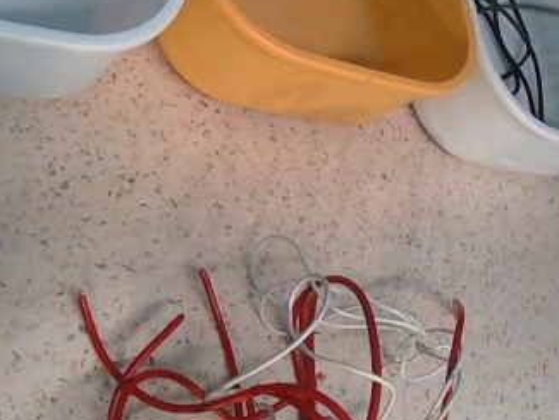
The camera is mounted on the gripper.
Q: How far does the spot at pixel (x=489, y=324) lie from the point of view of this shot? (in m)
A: The spot at pixel (x=489, y=324) sits about 0.375 meters away.
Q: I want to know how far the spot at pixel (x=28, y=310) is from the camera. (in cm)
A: 23.9 centimeters, roughly.
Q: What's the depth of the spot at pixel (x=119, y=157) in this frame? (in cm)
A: About 28.2 centimeters from the camera.
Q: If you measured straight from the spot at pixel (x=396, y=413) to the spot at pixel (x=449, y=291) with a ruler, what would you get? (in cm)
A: Somewhere around 8.1 centimeters.
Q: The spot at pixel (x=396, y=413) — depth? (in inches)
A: Approximately 12.5 inches.
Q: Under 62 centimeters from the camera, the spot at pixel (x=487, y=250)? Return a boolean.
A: True
